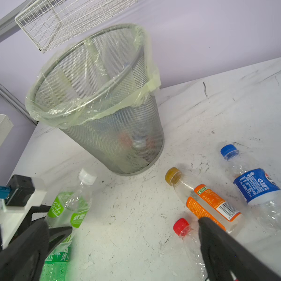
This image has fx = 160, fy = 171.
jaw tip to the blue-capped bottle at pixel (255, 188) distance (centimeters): 30.2
